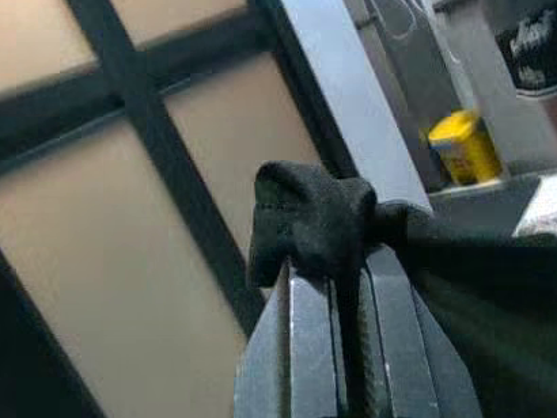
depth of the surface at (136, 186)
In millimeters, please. around 829 millimeters
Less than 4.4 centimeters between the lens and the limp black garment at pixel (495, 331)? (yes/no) no
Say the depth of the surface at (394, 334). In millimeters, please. around 80 millimeters
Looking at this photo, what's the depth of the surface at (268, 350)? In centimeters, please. around 7.6 centimeters
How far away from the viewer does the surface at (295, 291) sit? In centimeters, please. around 8.5 centimeters
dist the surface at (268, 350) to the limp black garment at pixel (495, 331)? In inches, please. around 1.9 inches
